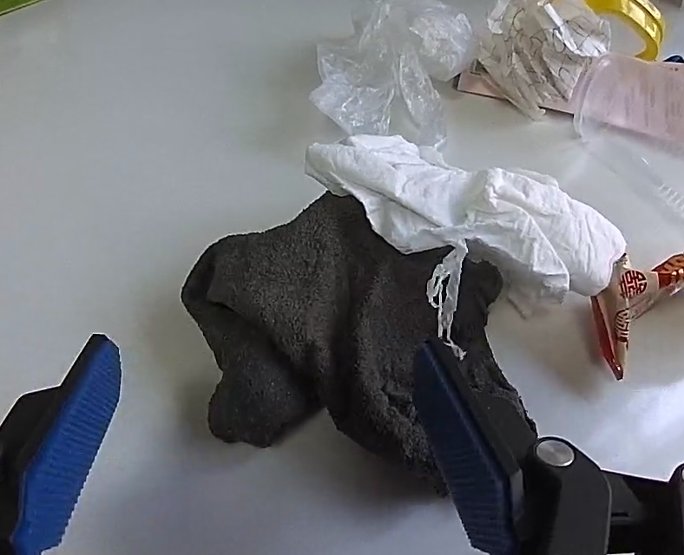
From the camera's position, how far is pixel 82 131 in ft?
0.808

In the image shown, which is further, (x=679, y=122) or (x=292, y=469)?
(x=679, y=122)

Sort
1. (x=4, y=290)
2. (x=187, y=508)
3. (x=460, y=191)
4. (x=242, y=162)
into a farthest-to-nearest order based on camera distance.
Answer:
1. (x=242, y=162)
2. (x=4, y=290)
3. (x=460, y=191)
4. (x=187, y=508)

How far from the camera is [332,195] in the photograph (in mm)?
170

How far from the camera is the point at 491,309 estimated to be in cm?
18.6

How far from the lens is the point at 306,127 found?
25.1cm

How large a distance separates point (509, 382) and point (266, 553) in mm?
91

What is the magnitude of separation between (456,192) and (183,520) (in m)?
0.125

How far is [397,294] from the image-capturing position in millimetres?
156

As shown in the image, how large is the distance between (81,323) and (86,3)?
33.5cm

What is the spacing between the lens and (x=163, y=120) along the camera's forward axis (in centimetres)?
25.3

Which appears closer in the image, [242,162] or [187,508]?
[187,508]

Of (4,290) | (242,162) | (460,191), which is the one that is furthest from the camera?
(242,162)

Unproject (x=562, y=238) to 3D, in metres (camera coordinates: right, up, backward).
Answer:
(0.069, 0.011, -0.157)

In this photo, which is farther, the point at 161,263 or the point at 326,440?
the point at 161,263

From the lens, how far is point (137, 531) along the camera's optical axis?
131 mm

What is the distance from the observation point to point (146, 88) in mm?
273

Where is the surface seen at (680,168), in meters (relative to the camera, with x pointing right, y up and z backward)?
(0.187, 0.051, -0.244)

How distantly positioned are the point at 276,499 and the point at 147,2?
38.0 centimetres

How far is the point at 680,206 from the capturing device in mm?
224

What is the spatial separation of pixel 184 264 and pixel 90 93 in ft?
0.502

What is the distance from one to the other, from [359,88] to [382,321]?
0.427 feet

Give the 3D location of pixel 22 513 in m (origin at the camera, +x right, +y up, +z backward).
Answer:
(-0.044, -0.037, -0.062)
